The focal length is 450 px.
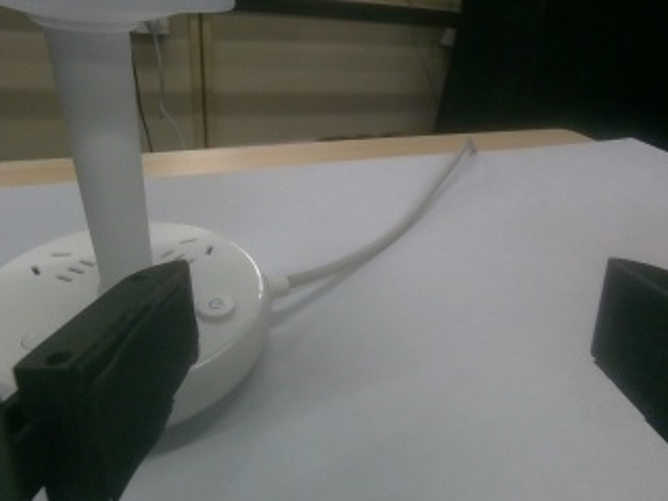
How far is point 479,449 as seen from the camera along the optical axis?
181 mm

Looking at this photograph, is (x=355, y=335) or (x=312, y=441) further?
(x=355, y=335)

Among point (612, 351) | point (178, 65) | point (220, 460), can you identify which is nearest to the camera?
point (612, 351)

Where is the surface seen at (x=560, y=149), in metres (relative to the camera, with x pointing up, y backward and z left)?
(0.119, -0.521, -0.267)

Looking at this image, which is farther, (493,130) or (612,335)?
(493,130)

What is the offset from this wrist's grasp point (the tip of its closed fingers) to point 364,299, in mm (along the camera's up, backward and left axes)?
(-20, -141, -3)

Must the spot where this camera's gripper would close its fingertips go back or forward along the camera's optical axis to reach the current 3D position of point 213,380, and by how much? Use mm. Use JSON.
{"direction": "forward", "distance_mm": 62}

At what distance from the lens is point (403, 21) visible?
1.445 m

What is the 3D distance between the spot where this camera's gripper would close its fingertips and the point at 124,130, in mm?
107

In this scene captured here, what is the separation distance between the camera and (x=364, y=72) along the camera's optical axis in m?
1.522

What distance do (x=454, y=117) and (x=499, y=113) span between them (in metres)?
0.219

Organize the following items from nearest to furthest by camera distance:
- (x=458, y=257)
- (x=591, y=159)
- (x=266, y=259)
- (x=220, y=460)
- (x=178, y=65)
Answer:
(x=220, y=460) < (x=266, y=259) < (x=458, y=257) < (x=591, y=159) < (x=178, y=65)

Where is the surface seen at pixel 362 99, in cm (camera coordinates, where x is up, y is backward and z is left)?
(52.6, -157.1, -9.9)

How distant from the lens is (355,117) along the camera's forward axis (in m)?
1.602

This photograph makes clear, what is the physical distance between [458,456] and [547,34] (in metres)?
1.293

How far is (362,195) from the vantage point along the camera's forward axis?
1.173 feet

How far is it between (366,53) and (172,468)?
59.96 inches

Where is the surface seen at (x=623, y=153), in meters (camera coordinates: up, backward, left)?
(0.117, -0.531, -0.349)

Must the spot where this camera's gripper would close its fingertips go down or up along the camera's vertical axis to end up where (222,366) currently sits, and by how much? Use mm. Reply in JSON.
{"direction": "down", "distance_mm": 37}

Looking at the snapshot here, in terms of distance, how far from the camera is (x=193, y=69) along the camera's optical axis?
1.357m

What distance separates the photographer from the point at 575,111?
1.134m

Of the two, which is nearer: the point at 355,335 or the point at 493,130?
the point at 355,335

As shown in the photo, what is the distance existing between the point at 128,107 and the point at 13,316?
0.092 metres

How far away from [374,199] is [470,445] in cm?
21.2

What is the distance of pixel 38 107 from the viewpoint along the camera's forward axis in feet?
4.011

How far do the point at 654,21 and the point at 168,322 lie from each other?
4.026 feet

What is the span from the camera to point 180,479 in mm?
160
